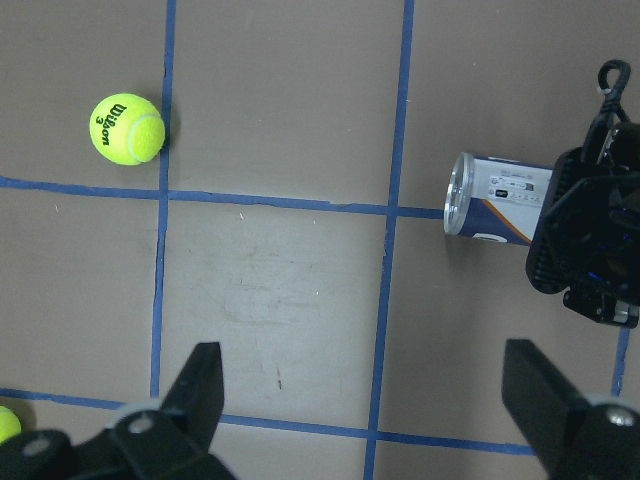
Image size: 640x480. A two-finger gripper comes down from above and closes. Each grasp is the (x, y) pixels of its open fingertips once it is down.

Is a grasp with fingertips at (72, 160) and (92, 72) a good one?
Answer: No

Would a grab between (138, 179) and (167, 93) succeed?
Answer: No

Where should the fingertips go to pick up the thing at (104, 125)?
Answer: [[120, 174], [141, 85]]

